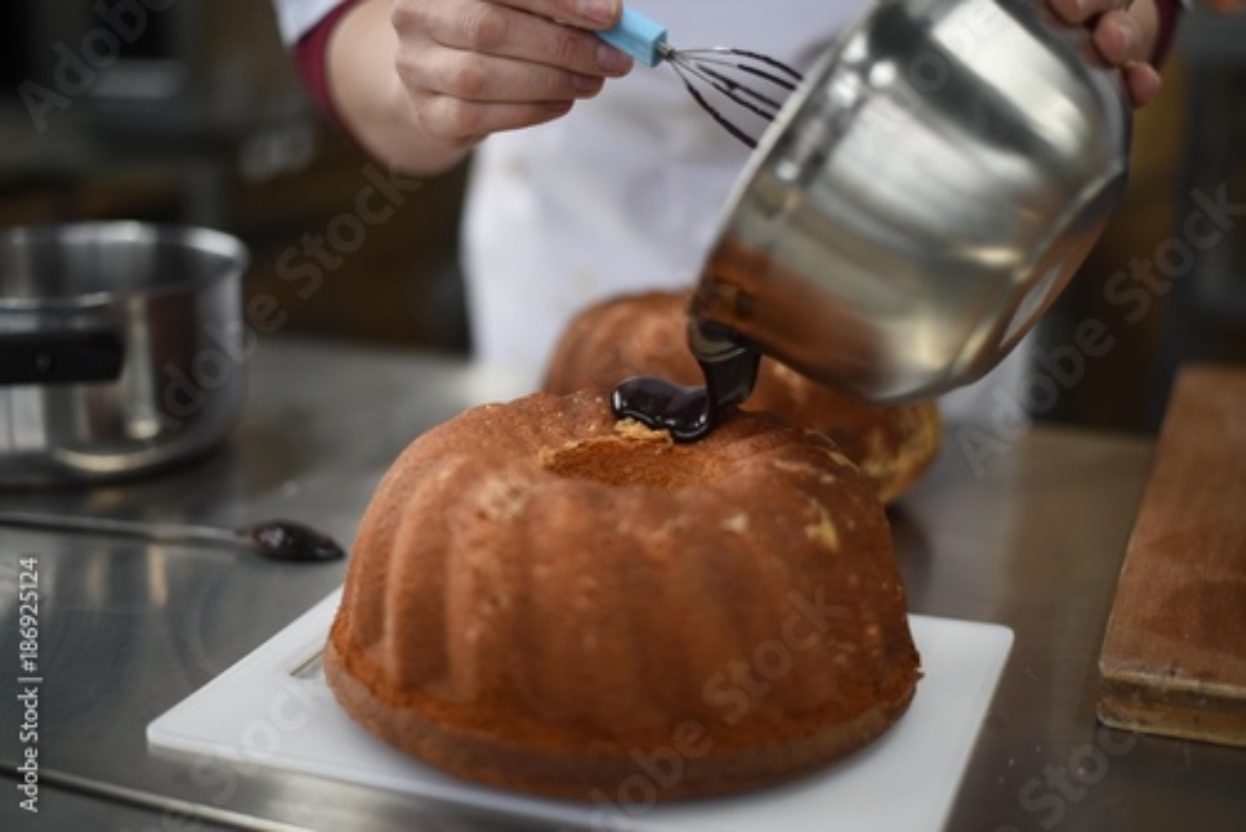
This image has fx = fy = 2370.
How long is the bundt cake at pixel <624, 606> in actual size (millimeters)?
It's about 220 mm long.
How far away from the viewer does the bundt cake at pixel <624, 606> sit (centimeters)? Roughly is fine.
That's 92 cm.
